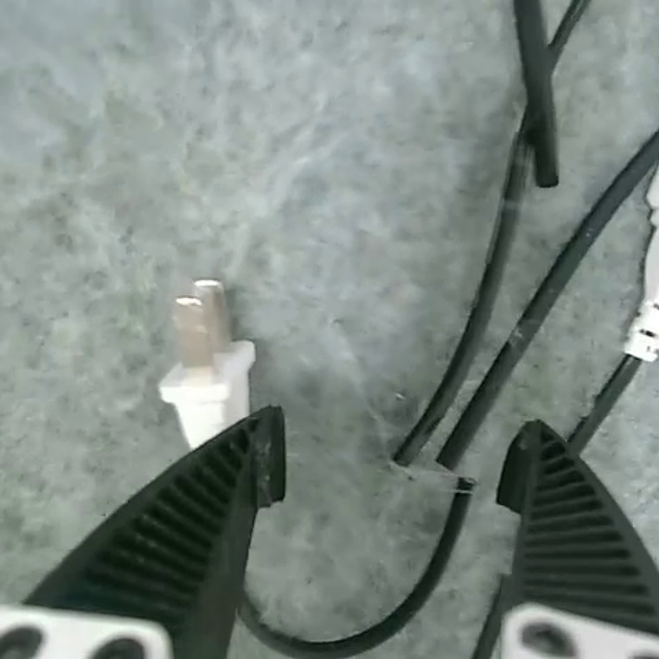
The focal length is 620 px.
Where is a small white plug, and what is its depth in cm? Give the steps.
Position in the image: (207, 385)
Opposite edges: (159, 384), (242, 340)
Apparent size = √((242 − 159)² + (384 − 340)²) = 94 px
Real size ≈ 2.1 cm
Distance from the camera = focal length × real size ÷ apparent size = 620 × 2.1 ÷ 94 = 13.9 cm
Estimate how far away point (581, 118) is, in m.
0.16
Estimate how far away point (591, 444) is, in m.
0.19
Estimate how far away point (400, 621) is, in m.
0.18
